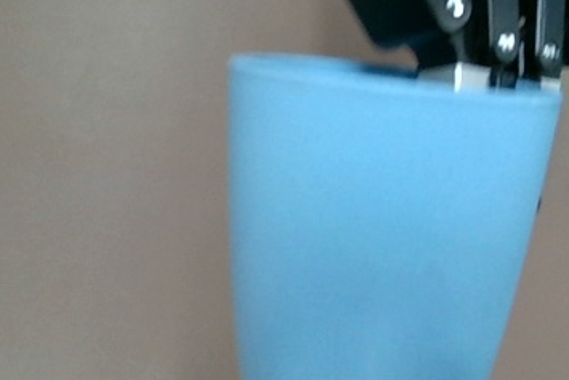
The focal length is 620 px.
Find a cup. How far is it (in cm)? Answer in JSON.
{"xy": [383, 186], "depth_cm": 17.4}
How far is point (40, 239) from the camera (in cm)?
46.9
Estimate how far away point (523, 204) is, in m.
0.19
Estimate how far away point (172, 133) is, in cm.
55.4
